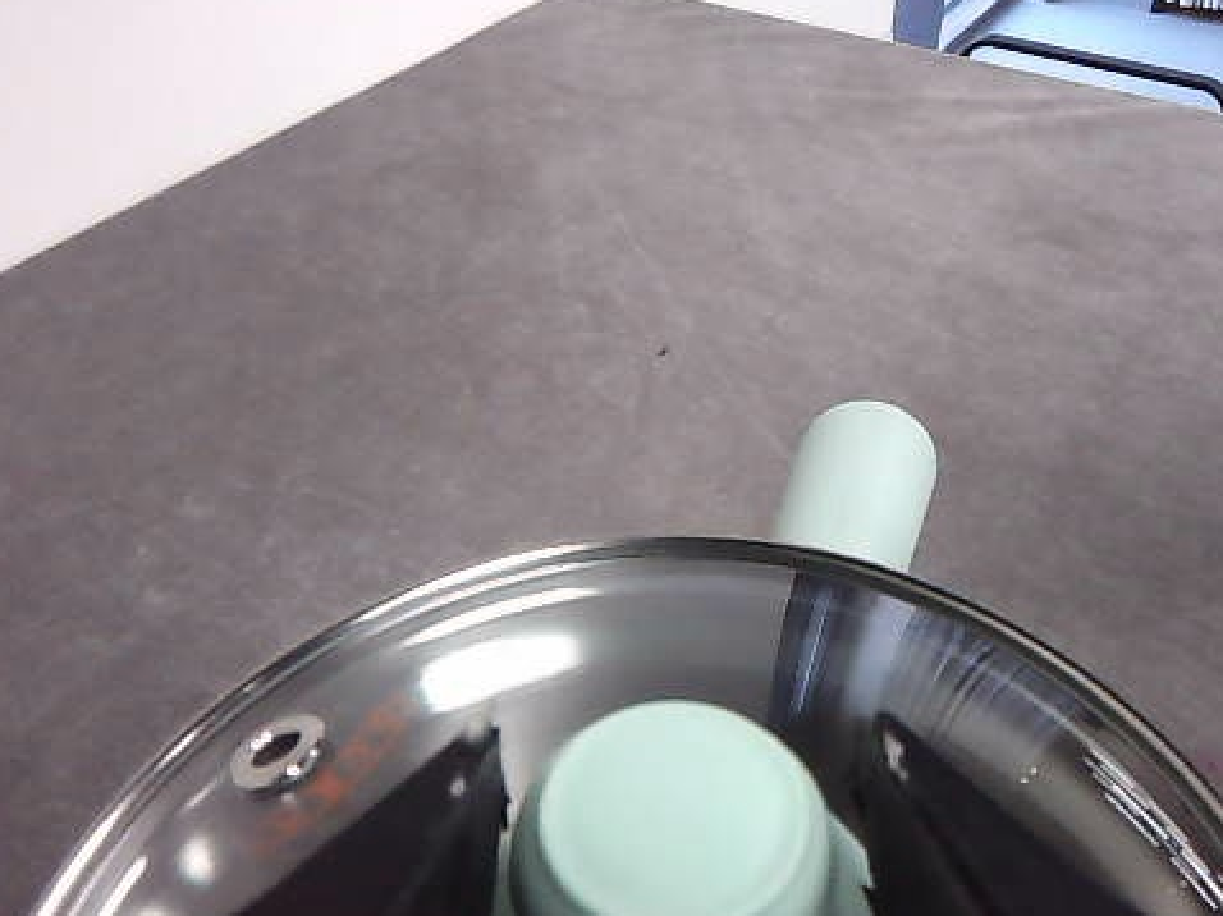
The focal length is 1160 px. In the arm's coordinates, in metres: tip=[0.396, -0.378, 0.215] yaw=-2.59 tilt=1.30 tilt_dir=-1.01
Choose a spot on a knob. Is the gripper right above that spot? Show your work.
Knob: at (671, 848)
Spot straight below the gripper: (694, 756)
Gap right in the image ≈ -0.003 m
Gap up in the image ≈ -0.016 m
Image right, in the arm's axes = (cos(yaw), sin(yaw)) = (cos(-2.59), sin(-2.59)) = (-0.852, -0.524)
Image up, in the arm's axes = (-sin(yaw), cos(yaw)) = (0.524, -0.852)
Move = gap right · image right + gap up · image up = -0.003 · (-0.852, -0.524) + (-0.016) · (0.524, -0.852) = (-0.006, 0.015) m
Target = tip + move = (0.396, -0.378) + (-0.006, 0.015) = (0.390, -0.363) m
Length of the move = √((-0.006)² + 0.015²) = 0.016 m
Lined up (within 0.02 m)? 0.016 < 0.02, so yes
